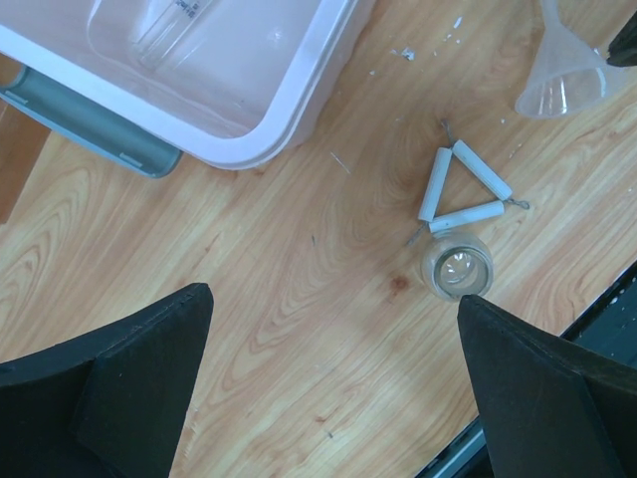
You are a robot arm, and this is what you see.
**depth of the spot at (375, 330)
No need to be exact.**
Roughly 0.34m

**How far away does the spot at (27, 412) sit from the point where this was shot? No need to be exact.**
Roughly 0.06m

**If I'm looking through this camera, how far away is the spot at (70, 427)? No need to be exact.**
Roughly 0.07m

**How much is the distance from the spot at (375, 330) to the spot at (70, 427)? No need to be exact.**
Roughly 0.28m

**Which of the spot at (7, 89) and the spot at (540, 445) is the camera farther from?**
The spot at (7, 89)

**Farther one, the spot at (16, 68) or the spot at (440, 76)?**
The spot at (16, 68)

